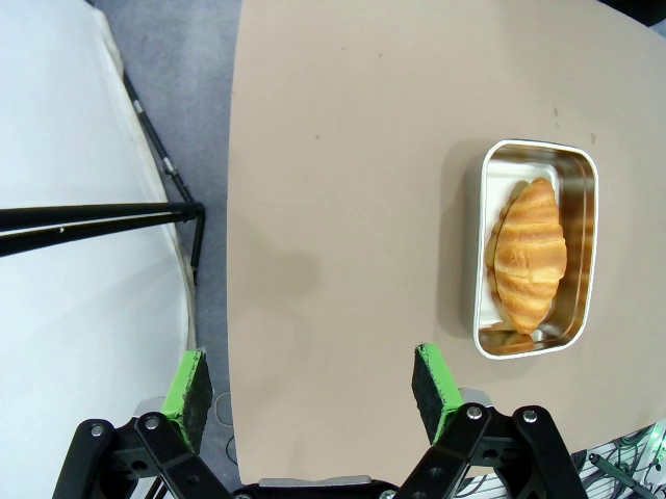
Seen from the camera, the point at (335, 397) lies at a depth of 0.358 m.
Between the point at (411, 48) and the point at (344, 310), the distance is 0.252 m.
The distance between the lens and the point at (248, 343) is 0.346 m.
